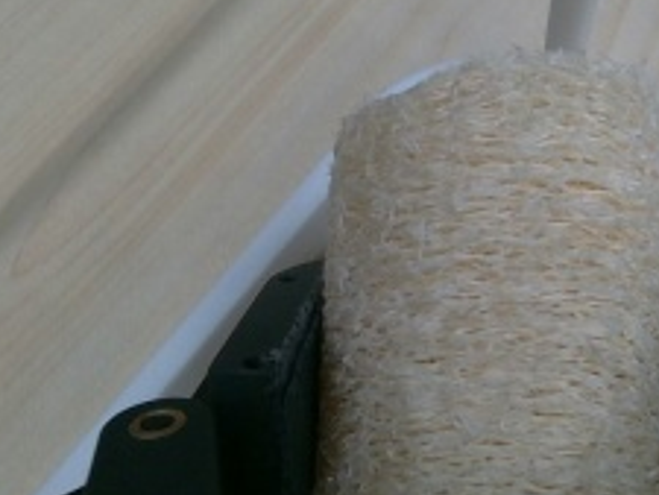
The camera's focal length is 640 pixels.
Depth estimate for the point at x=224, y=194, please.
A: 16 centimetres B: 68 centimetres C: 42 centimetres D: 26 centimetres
A
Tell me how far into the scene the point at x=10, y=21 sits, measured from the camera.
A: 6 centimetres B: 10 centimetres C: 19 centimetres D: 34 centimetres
C
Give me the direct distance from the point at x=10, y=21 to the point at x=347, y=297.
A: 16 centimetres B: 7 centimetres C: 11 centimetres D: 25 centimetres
A
